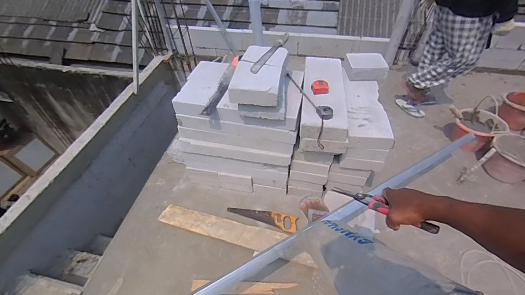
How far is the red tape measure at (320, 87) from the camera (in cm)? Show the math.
Edges: (311, 87), (329, 87)
Physical size ≈ 8.8 cm
Size in pixels = 329 - 311 = 18 px
Focal length ≈ 260 px
Depth = focal length * physical size / size in pixels = 260 * 8.8 / 18 = 127.1 cm
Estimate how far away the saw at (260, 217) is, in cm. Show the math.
Edges: (227, 208), (297, 226)
Physical size ≈ 40.5 cm
Size in pixels = sqrt((297 - 227)^2 + (226 - 208)^2) = 72 px
Depth = focal length * physical size / size in pixels = 260 * 40.5 / 72 = 146.2 cm
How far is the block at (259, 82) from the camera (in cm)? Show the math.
Edges: (258, 46), (258, 105)
Physical size ≈ 27.1 cm
Size in pixels = 105 - 46 = 59 px
Depth = focal length * physical size / size in pixels = 260 * 27.1 / 59 = 119.4 cm
